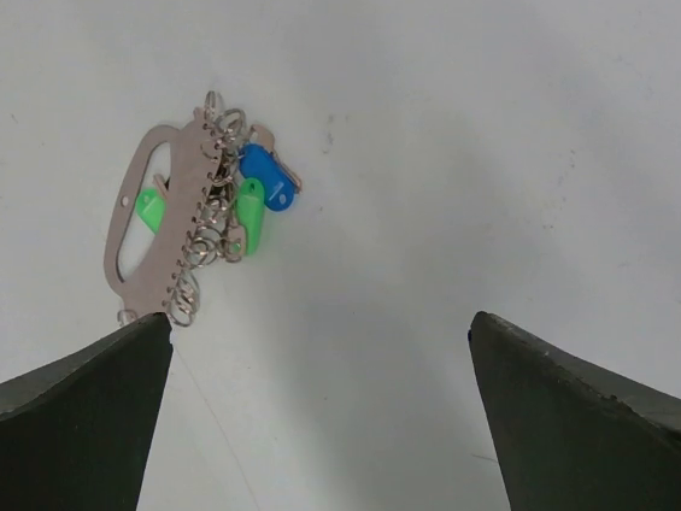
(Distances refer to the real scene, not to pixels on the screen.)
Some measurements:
A straight line from point (510, 346) to point (630, 291) would be 6 inches long.
Measured from the camera, the farther of point (495, 195) and point (248, 310) is point (248, 310).
Comparing point (121, 392) and point (536, 97), the smaller distance from the camera belongs to point (121, 392).
Taking depth into account, point (46, 465) and point (536, 97) are 10 inches apart.
The straight-line distance between point (121, 392) and point (495, 195) is 8 inches.
The z-distance from the camera to point (510, 346) is 5 inches.
The camera sees point (46, 465) at a depth of 3 inches.
Relative to the camera, point (630, 291) sits at a depth of 10 inches.
